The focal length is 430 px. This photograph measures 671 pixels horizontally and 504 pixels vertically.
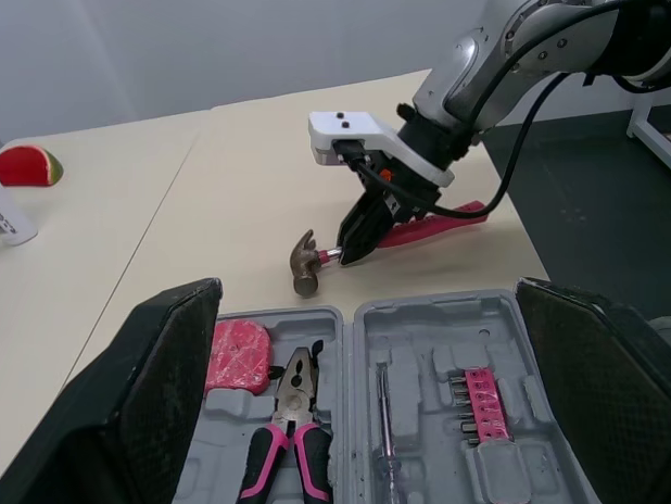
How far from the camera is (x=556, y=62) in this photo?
0.259 m

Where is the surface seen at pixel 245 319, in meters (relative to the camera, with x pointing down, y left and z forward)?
(0.053, 0.069, 0.329)

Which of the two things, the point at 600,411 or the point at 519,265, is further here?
the point at 519,265

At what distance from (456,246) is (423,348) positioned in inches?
4.42

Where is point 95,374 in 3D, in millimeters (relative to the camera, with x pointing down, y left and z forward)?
(18, 35, 60)

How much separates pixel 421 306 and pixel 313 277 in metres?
0.094

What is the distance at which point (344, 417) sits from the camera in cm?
25.5

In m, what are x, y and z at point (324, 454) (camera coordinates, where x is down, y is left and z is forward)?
(0.117, 0.006, 0.244)

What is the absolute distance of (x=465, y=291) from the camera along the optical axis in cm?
30.6

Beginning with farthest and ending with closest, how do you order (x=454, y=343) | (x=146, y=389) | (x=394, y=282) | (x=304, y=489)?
1. (x=394, y=282)
2. (x=454, y=343)
3. (x=304, y=489)
4. (x=146, y=389)

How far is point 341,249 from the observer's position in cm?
36.8

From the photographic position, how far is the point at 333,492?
22.6 centimetres

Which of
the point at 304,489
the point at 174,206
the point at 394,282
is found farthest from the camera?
the point at 174,206

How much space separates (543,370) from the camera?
88 millimetres

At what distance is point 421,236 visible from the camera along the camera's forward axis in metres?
0.375

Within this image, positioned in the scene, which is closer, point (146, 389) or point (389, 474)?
point (146, 389)

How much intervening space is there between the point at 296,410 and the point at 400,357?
75mm

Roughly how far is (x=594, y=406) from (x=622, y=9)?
0.884ft

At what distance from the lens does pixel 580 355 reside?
0.249ft

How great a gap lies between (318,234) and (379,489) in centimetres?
24.0

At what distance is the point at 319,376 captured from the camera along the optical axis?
283 mm

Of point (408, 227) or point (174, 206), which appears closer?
point (408, 227)

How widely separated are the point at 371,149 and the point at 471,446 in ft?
0.645
